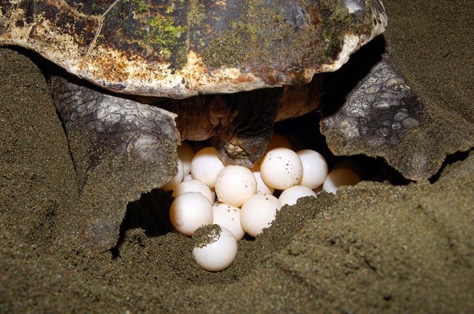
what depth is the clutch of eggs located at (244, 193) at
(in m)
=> About 0.604 metres
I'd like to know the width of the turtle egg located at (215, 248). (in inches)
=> About 1.7 inches
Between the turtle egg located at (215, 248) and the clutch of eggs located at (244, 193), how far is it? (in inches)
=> About 2.9 inches
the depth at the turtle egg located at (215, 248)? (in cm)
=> About 55.7 centimetres
